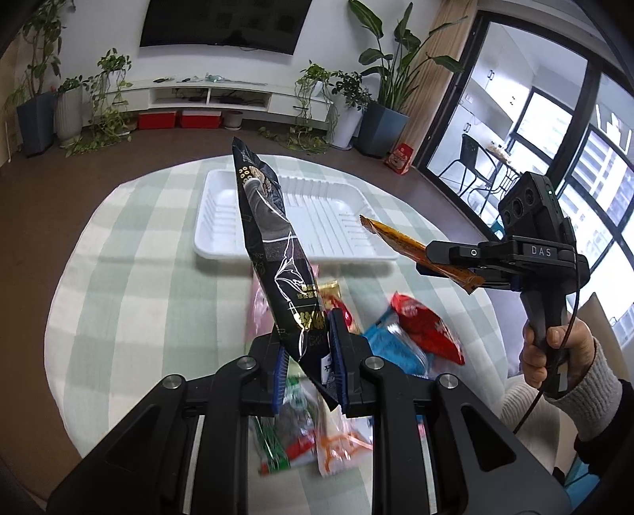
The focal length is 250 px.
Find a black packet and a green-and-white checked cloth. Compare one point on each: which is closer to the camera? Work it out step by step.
Black packet: pixel (282, 269), depth ≈ 10.3 cm
Green-and-white checked cloth: pixel (142, 310), depth ≈ 19.9 cm
Depths: 10.3 < 19.9
Closer to the camera: black packet
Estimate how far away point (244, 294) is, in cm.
25.4
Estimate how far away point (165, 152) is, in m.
1.315
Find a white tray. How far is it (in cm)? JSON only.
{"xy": [322, 210], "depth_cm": 41.5}
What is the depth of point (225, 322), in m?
0.224
